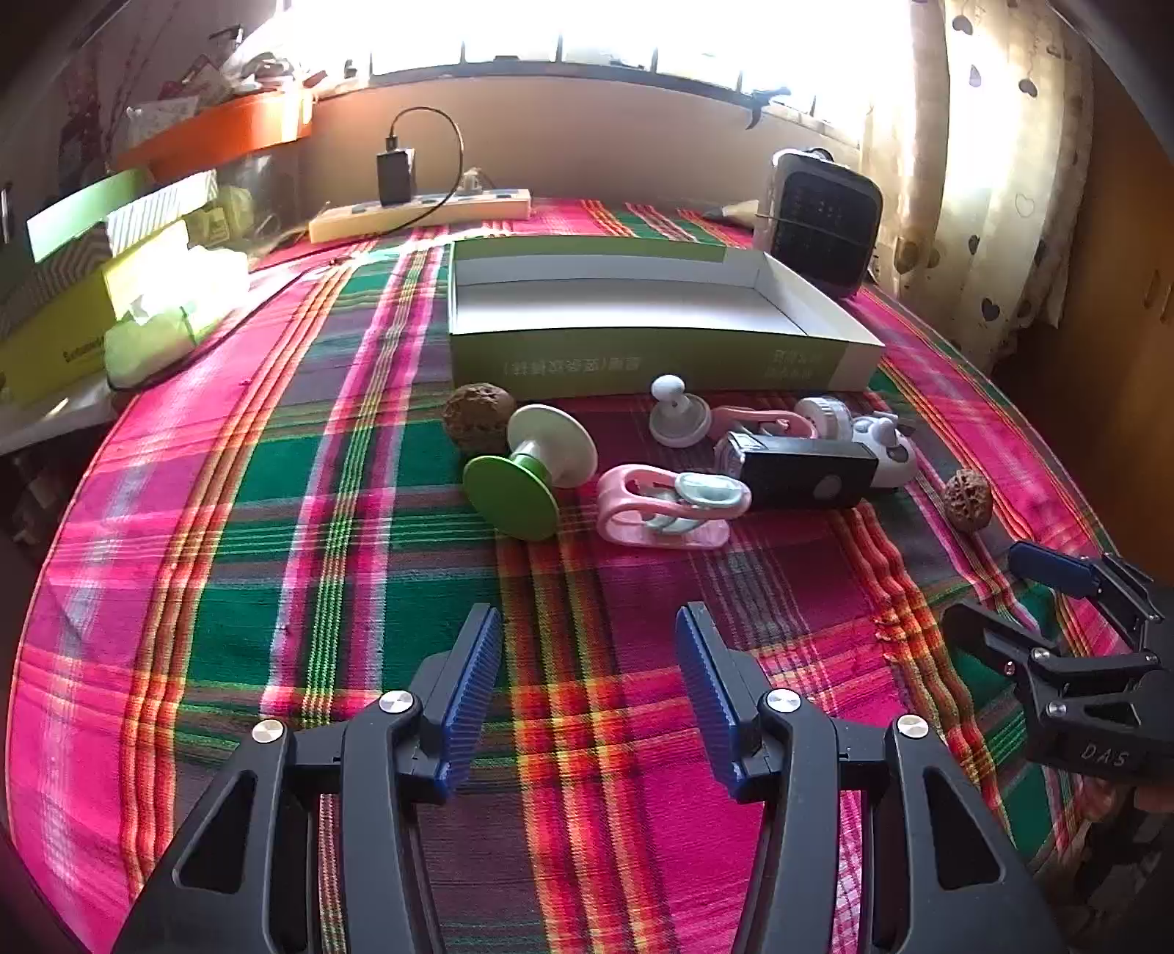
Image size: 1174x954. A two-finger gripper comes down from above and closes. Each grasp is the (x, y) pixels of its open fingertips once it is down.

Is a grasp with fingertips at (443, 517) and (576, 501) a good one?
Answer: No

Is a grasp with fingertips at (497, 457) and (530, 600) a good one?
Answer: No

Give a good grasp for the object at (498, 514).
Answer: [[438, 502], [591, 538]]

